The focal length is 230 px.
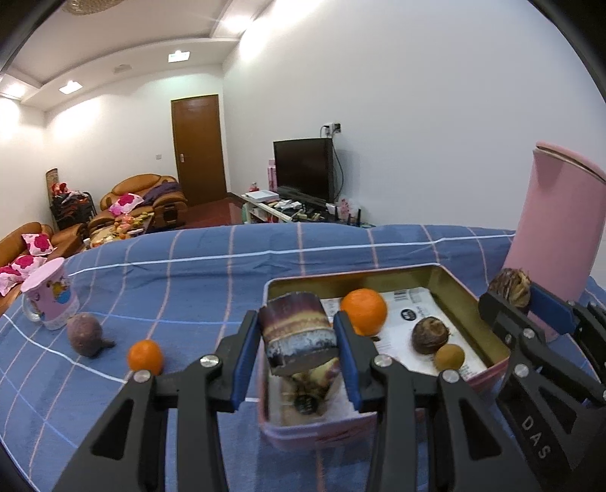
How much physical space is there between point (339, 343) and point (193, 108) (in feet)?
14.898

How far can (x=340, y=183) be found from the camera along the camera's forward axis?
1572mm

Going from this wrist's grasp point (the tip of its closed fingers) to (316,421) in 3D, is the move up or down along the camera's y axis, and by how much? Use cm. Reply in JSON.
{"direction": "down", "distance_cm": 8.3}

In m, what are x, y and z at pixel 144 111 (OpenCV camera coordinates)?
(-2.624, -2.554, 2.758)

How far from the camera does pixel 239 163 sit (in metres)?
3.361

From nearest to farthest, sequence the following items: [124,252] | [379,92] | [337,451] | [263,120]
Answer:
[337,451]
[124,252]
[379,92]
[263,120]

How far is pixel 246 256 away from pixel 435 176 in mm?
1083

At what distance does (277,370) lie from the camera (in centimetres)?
9.2

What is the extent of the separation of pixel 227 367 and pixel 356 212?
1373mm

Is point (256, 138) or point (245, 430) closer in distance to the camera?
point (245, 430)

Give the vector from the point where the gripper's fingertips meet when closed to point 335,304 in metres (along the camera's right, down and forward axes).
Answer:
(0.043, 0.014, 0.115)

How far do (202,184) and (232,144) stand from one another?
3.094 feet

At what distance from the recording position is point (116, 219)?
2366mm

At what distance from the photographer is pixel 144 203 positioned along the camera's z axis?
8.944 ft

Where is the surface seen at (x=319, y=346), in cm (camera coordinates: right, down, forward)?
(1.0, 3.6, 9.1)

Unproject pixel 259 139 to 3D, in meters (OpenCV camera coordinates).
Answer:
(-0.452, -1.467, 2.548)

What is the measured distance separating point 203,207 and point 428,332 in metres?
4.181

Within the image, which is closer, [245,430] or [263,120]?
[245,430]

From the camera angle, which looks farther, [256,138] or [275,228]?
[256,138]

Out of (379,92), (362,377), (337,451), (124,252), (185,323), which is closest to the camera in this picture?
(362,377)

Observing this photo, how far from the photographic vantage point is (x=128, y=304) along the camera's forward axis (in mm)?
254

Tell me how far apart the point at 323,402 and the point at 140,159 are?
4373mm

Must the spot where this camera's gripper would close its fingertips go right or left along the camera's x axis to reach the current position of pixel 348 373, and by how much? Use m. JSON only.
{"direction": "right", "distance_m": 0.020}

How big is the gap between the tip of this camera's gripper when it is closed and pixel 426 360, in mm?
138

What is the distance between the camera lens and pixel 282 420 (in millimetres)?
139

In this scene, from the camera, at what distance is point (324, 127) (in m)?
1.490

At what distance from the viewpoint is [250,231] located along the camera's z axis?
30.2 centimetres
